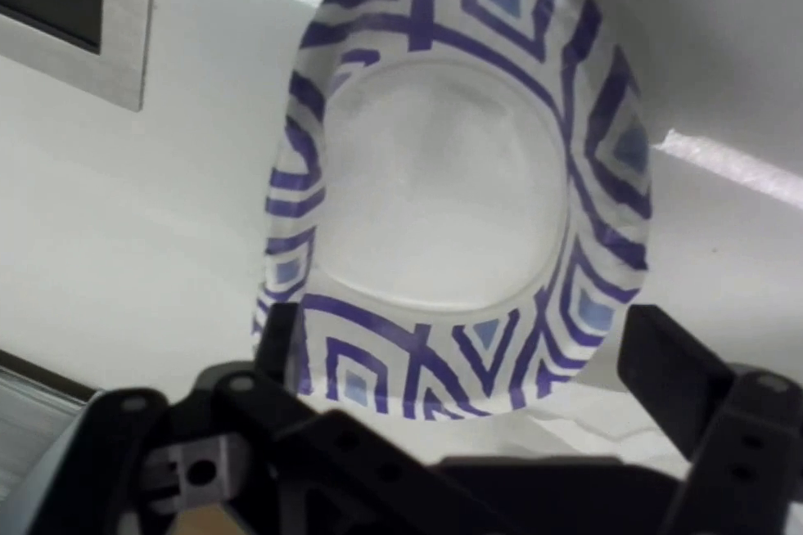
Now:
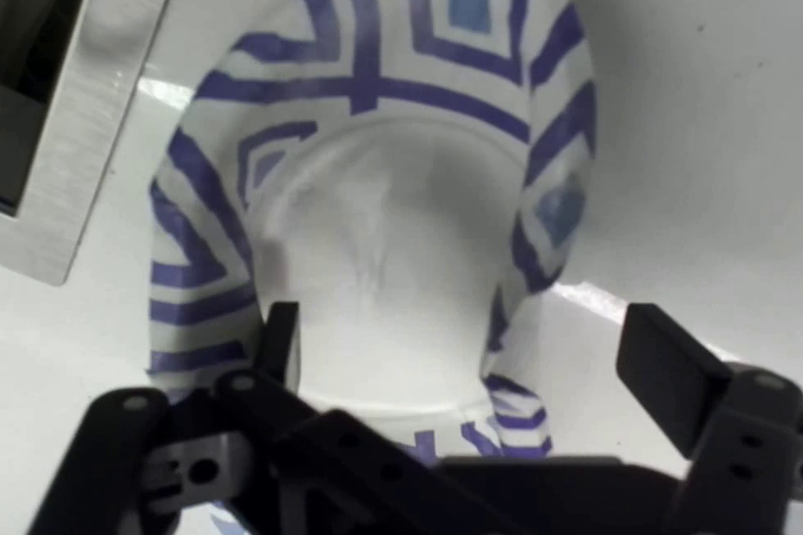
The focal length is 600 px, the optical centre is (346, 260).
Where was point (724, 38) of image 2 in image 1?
out of view
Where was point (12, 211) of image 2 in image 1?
[96, 50]
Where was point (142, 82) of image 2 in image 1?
out of view
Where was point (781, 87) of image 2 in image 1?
out of view
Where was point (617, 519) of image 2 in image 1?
on the gripper
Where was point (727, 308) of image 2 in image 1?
[747, 95]
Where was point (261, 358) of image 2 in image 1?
on the gripper
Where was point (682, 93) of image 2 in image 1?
out of view
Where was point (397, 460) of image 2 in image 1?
on the gripper
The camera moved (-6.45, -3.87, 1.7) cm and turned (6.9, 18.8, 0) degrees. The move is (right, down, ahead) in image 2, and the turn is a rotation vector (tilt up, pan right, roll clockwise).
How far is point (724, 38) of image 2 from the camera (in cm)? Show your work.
Match in image 1: out of view, so can't triangulate
Estimated depth ≈ 14.7 cm
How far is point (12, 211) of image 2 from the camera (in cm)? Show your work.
Match in image 1: (96, 50)
Lens distortion: small
With the camera's turn undone = (96, 50) rotated by (-6.9, -18.8, 0) degrees = (-166, 92)
Shift in x = -166 - 12 = -178 px
Pixels from centre = -166 - 346 = -512 px
Depth = (focal length · move right - pixels from centre · move ahead) / shift = (600 · (-6.45) - (-512) · 1.7) / (-178) = (-3870 - (-870.4)) / (-178) = -2999.6 / (-178) = 16.9 cm
